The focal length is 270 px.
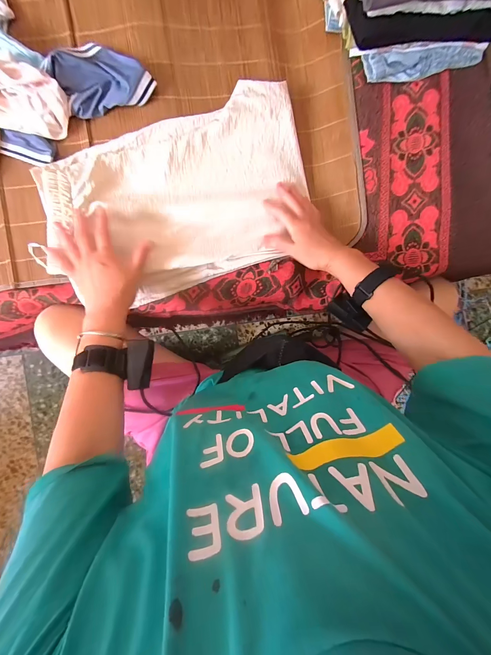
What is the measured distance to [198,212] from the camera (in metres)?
0.469

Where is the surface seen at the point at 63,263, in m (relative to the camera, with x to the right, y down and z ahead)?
(-0.277, -0.098, 0.409)

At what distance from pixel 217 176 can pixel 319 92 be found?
0.829 feet

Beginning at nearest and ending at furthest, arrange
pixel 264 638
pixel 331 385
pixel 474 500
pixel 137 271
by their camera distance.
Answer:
pixel 264 638 < pixel 474 500 < pixel 331 385 < pixel 137 271

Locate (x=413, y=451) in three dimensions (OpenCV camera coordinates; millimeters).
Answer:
(125, 92, 198)

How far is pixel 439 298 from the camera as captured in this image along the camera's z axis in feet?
1.813

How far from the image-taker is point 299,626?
4.70 inches

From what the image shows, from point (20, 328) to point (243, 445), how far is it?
1.702 ft

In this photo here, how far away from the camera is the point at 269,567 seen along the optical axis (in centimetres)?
14.6

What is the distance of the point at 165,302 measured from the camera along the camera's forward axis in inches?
19.58

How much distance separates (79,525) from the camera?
0.735 feet

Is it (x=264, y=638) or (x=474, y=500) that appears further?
(x=474, y=500)

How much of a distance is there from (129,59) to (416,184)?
53.7 centimetres

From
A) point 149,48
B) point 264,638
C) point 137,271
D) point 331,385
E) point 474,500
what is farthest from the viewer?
point 149,48

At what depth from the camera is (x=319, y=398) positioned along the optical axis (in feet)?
0.913

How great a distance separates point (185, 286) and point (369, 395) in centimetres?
34.5

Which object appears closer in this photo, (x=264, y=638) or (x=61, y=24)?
(x=264, y=638)

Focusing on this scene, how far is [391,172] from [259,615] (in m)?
0.606

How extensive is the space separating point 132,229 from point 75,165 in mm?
147

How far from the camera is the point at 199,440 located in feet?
0.827

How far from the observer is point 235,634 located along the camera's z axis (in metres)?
0.127

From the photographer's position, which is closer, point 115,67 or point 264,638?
point 264,638

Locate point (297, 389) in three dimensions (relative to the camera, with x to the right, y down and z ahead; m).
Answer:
(0.061, 0.072, 0.311)
